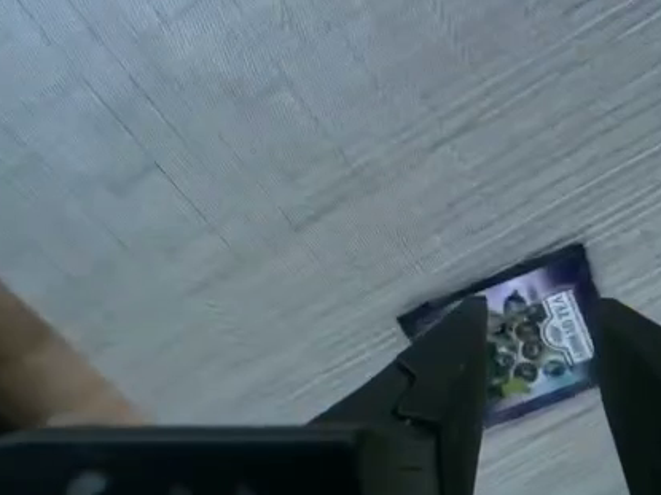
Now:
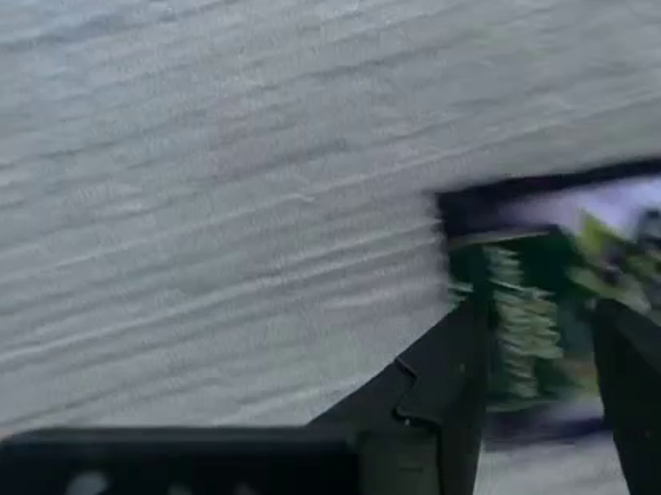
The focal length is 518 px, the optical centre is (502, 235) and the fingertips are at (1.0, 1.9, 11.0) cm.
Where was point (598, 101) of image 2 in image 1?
[467, 248]
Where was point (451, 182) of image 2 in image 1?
[401, 308]
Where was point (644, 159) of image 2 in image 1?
[502, 271]
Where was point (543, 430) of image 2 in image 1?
[495, 418]
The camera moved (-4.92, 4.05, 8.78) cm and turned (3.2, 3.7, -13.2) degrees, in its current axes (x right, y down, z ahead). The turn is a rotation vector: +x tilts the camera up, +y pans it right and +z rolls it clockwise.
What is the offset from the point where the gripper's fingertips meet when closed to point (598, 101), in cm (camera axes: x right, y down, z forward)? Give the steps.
Same point in image 1: (467, 248)
Lens distortion: small
Without the rotation = (467, 248) rotated by (-3.2, -3.7, 13.2) degrees = (428, 265)
Disparity in x = 428 - 598 = -170 px
Pixels from centre = 428 - 502 = -74 px
Depth = (focal length * move right - pixels from centre * move ahead) / disparity = (518 * (-4.92) - (-74) * 8.78) / (-170) = (-2548.56 - (-649.72)) / (-170) = -1898.84 / (-170) = 11.2 cm
Right of the camera = (x - centre x) * depth / focal length = (598 - 502) * 11.2 / 518 = 2.1 cm
Down from the camera = (y - centre y) * depth / focal length = (101 - 235) * 11.2 / 518 = -2.9 cm
From the fingertips = (right, down, depth) - fingertips = (2.1, -2.9, 11.2) - (1.0, 1.9, 11.0) = (1.1, -4.8, 0.2) cm
Between the fingers? no
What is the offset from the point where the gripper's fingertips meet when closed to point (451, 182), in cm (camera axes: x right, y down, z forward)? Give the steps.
Same point in image 1: (401, 308)
Lens distortion: small
Without the rotation = (401, 308) rotated by (-3.2, -3.7, 13.2) degrees = (347, 309)
Disparity in y = 309 - 182 = 127 px
Pixels from centre = 309 - 235 = 74 px
Depth = (focal length * move down - pixels from centre * move ahead) / disparity = (518 * 4.05 - 74 * 8.78) / 127 = (2097.9 - 649.72) / 127 = 1448.18 / 127 = 11.4 cm
Right of the camera = (x - centre x) * depth / focal length = (451 - 502) * 11.4 / 518 = -1.1 cm
Down from the camera = (y - centre y) * depth / focal length = (182 - 235) * 11.4 / 518 = -1.2 cm
From the fingertips = (right, down, depth) - fingertips = (-1.1, -1.2, 11.4) - (1.0, 1.9, 11.0) = (-2.1, -3.1, 0.4) cm
Between the fingers? no
